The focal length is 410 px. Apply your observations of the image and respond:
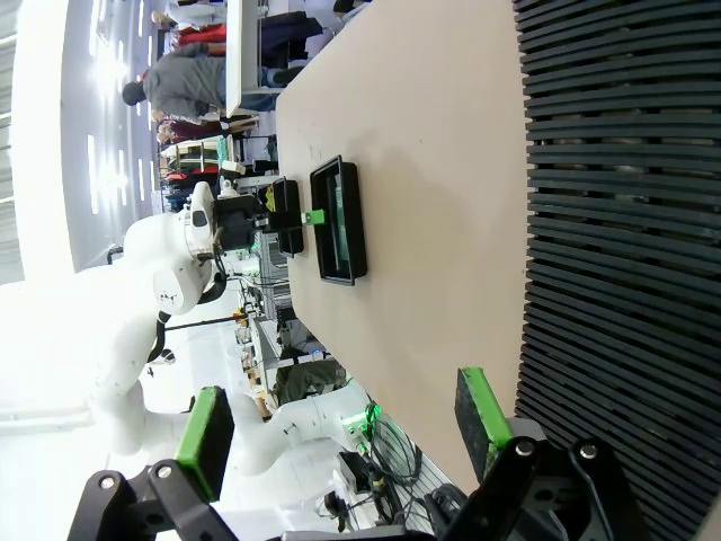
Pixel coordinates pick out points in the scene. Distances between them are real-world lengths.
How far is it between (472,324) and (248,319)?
256.7 centimetres

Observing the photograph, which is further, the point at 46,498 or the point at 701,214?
the point at 46,498

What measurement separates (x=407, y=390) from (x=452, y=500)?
35.2 cm

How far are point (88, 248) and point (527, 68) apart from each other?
4.732 meters

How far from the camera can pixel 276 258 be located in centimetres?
261.5

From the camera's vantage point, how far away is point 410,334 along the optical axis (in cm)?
50.2

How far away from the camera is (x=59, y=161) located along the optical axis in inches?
121.09

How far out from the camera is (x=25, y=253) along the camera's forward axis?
3.050 meters

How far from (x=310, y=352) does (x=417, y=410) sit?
8.816 ft

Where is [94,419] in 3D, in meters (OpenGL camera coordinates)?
(-2.790, -1.455, -3.444)

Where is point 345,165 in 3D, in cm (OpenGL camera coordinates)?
(-2.3, 16.4, -56.7)

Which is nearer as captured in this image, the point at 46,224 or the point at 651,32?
the point at 651,32

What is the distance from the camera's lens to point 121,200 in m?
4.961

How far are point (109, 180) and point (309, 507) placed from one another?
5074 mm

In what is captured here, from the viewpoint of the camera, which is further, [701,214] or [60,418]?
[60,418]

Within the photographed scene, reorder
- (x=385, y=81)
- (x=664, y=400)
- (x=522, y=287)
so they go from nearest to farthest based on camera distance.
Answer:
1. (x=664, y=400)
2. (x=522, y=287)
3. (x=385, y=81)

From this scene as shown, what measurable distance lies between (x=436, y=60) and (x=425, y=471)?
2.613 feet

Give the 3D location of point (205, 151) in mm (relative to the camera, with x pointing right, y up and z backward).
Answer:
(-1439, 1187, -3457)

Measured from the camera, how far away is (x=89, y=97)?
149.30 inches

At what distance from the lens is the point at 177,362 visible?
2611 mm

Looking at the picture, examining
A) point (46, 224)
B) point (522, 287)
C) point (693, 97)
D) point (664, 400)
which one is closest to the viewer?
point (693, 97)

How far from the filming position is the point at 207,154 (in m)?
3.474

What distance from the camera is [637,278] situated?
0.190 metres
